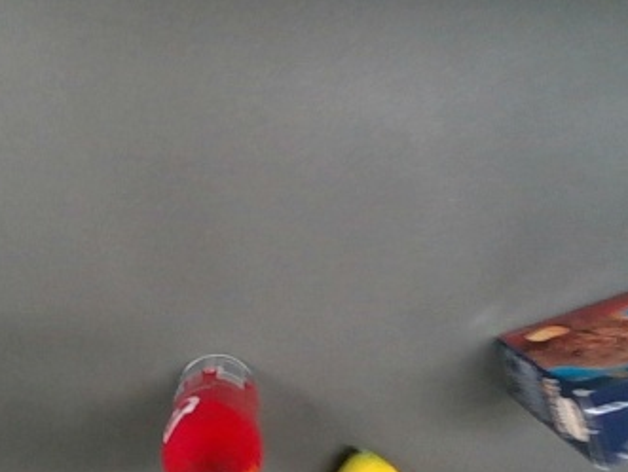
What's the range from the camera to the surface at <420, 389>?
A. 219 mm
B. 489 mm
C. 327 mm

B

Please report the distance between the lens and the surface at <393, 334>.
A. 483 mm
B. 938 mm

A

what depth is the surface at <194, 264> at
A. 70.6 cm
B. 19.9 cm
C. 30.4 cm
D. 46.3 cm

D

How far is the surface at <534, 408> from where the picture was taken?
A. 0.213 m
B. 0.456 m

B

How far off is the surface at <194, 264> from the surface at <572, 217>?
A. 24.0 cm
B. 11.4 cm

A

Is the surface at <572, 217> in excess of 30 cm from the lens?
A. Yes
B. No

A

